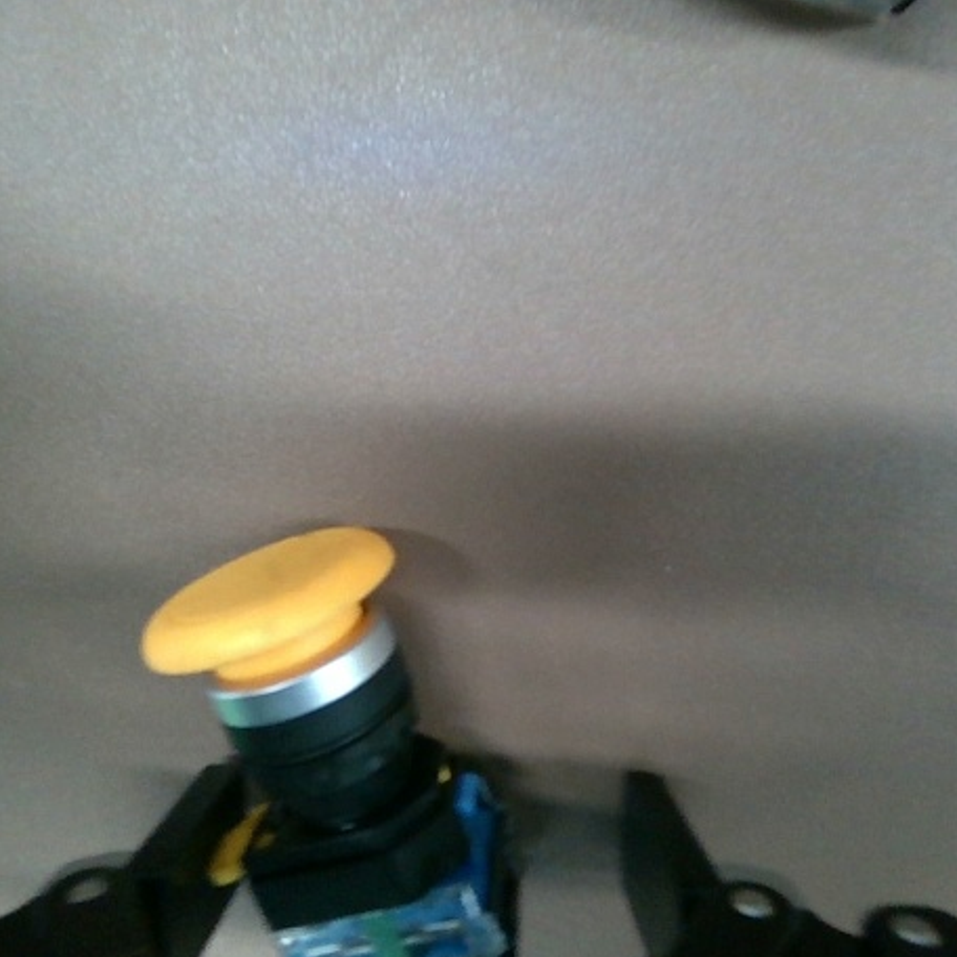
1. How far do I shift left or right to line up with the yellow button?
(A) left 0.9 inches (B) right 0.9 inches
A
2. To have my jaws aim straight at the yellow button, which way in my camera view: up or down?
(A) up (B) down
A
